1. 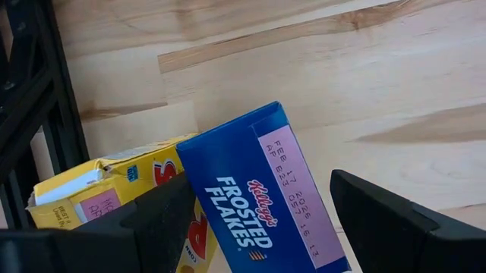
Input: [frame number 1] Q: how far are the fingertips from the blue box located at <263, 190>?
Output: 1.3cm
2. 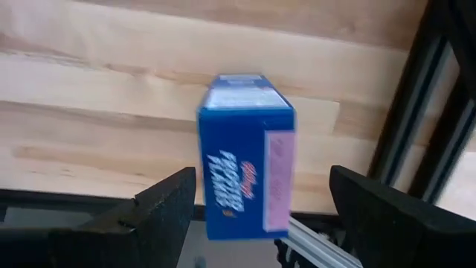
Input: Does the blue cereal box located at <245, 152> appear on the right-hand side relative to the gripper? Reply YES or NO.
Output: NO
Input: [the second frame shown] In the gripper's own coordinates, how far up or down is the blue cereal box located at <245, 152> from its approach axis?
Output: up by 1.0cm
